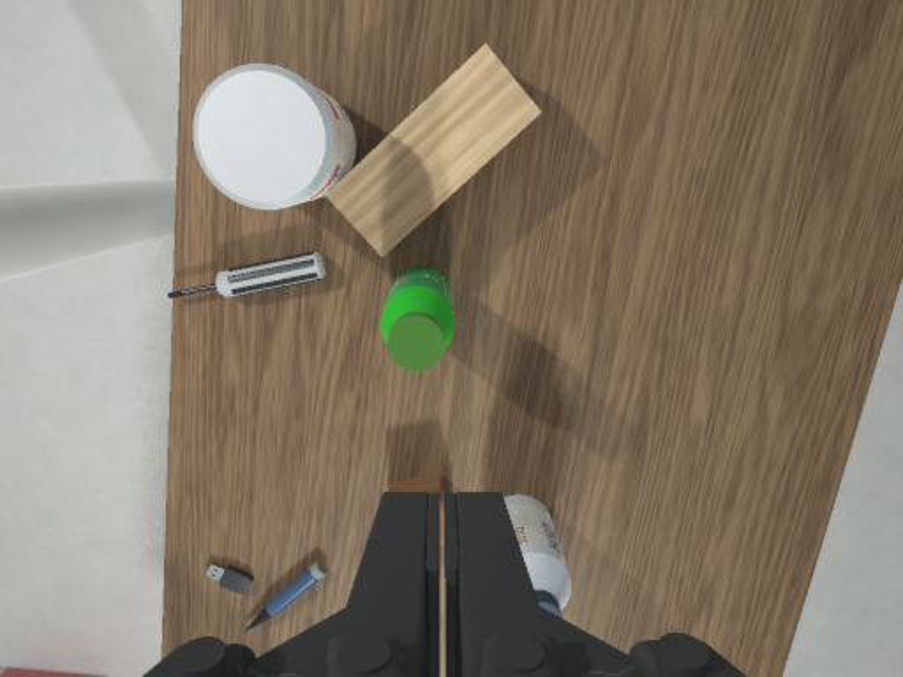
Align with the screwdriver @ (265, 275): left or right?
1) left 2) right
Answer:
1
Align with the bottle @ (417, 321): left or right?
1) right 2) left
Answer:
2
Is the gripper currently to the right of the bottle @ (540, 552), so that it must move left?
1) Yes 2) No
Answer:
2
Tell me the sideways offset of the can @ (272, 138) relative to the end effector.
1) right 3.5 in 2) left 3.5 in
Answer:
2
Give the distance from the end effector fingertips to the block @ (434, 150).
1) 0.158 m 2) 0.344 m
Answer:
2
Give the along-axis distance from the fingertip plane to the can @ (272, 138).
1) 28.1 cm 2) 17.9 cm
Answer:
1
